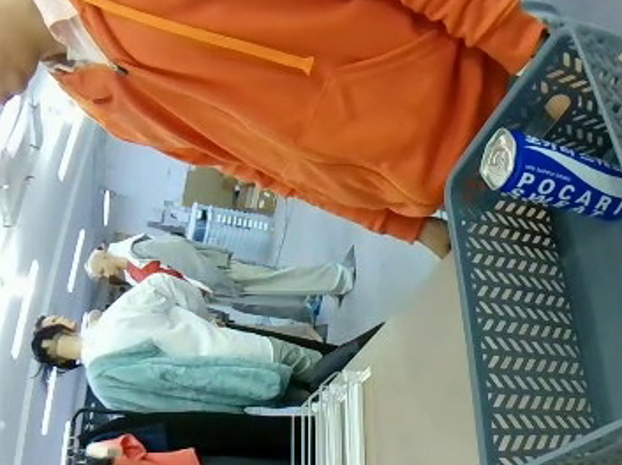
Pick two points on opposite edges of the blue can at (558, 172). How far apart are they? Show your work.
Actual size ≈ 5.1 cm
Endpoints: (548, 205), (567, 148)
Size in the image = sqrt((567 - 548)^2 + (205 - 148)^2) = 60 px
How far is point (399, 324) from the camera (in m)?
1.08
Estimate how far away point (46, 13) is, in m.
0.60
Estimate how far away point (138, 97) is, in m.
0.68
